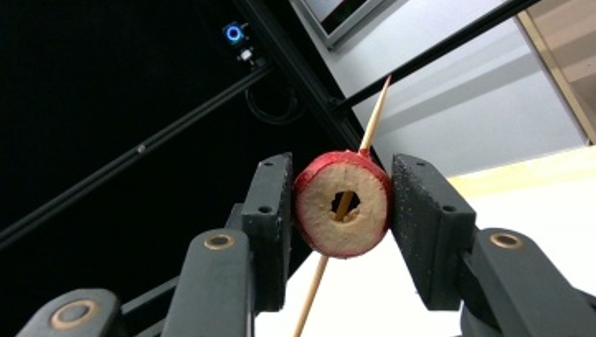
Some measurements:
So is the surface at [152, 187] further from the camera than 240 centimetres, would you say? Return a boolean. false
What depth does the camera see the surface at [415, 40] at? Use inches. approx. 56.5 inches
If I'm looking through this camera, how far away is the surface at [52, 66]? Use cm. approx. 118.1 centimetres
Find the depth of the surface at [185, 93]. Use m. approx. 1.408 metres
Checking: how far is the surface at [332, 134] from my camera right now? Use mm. approx. 1611 millimetres
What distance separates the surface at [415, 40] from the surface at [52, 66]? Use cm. approx. 131.0 centimetres
